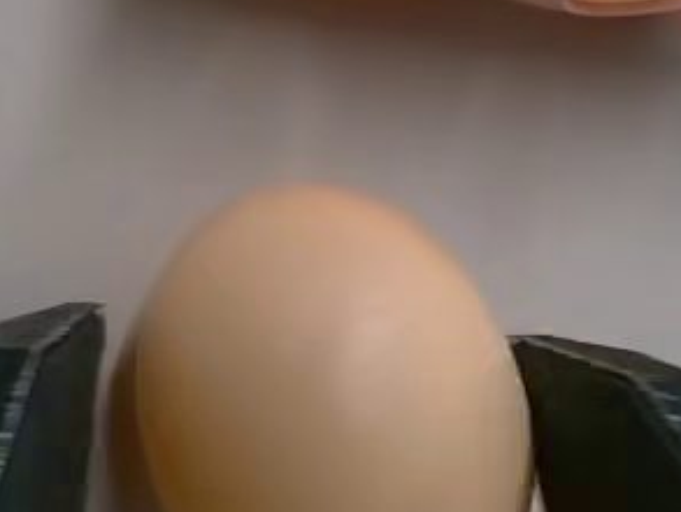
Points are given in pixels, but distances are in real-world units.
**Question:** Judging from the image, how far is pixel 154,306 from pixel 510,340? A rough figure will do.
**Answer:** 4 cm

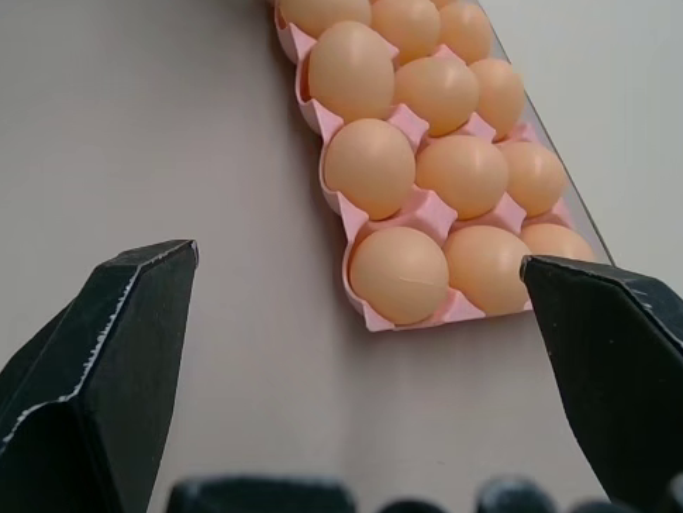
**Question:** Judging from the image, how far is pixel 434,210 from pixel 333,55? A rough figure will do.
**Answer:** 8 cm

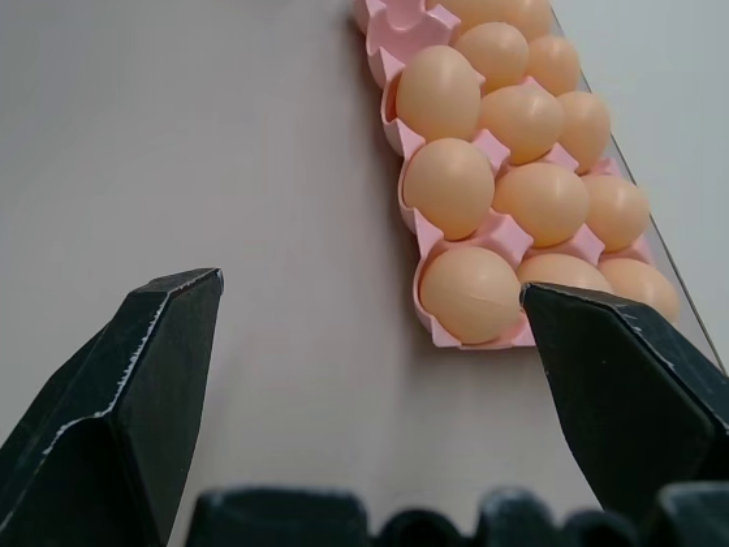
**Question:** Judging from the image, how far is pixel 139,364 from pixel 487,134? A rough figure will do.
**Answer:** 21 cm

